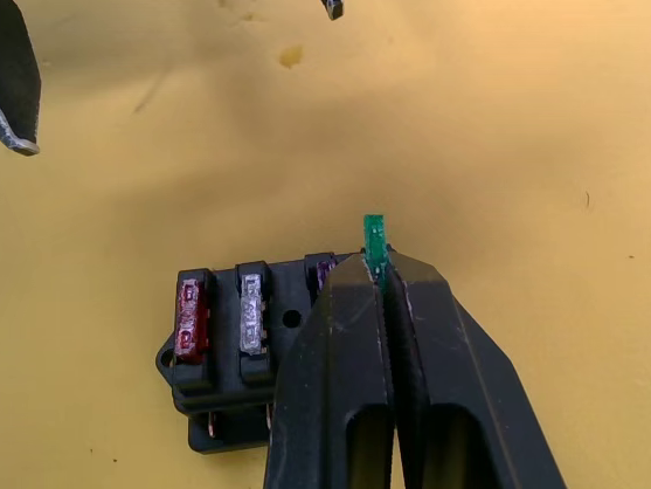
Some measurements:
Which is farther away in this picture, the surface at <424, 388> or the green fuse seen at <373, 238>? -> The green fuse seen at <373, 238>.
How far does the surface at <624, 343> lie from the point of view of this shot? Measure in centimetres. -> 12.6 centimetres.
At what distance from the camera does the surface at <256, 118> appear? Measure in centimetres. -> 17.5 centimetres.
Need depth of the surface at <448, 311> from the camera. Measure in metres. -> 0.071 metres.
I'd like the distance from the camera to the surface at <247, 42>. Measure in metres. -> 0.195 metres.
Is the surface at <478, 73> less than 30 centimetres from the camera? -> Yes.
